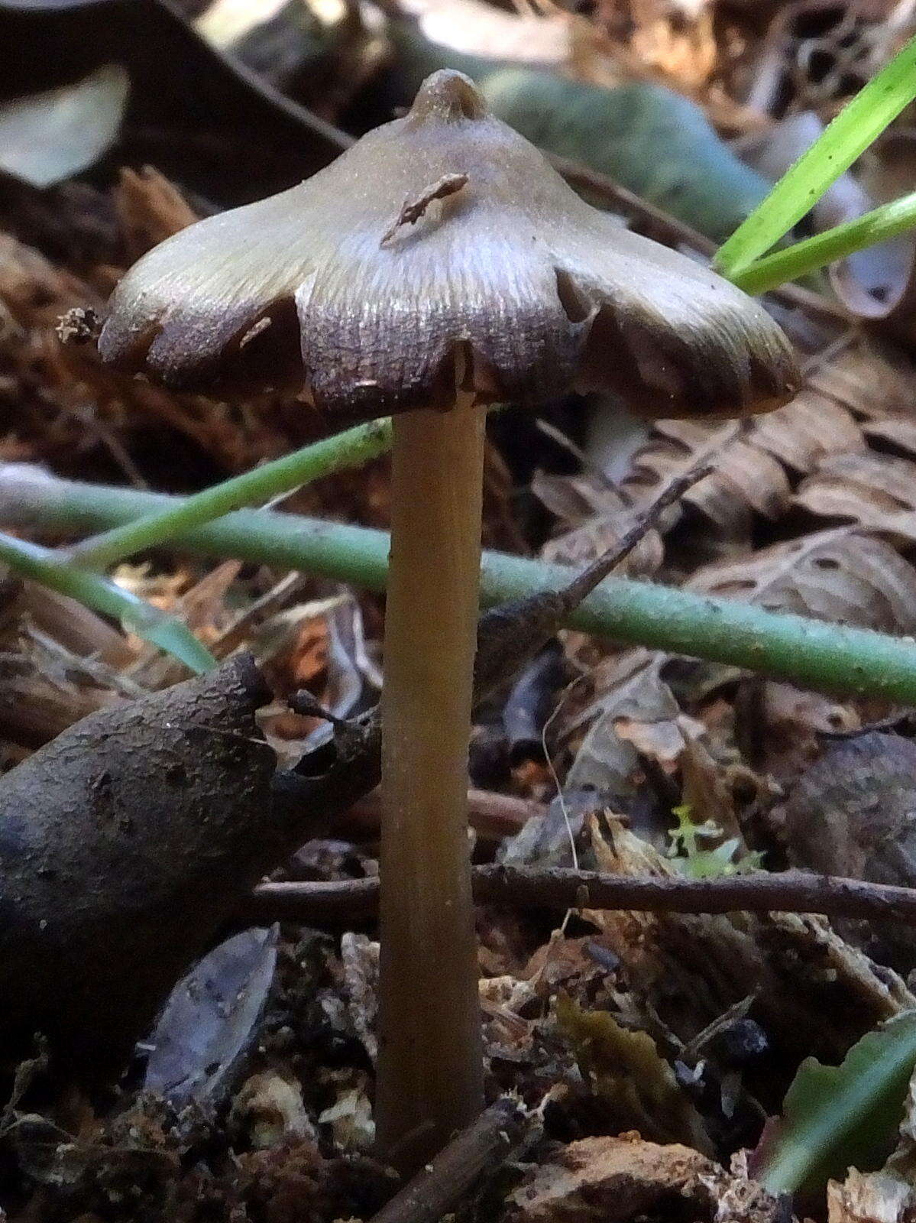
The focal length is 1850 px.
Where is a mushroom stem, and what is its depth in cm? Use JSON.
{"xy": [431, 789], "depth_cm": 9.7}
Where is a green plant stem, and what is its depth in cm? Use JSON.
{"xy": [236, 493], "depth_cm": 11.7}
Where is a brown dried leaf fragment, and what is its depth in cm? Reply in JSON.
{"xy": [425, 202], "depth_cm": 8.5}
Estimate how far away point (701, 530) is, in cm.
16.2
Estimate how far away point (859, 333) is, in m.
0.176
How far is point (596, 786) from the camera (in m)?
0.127
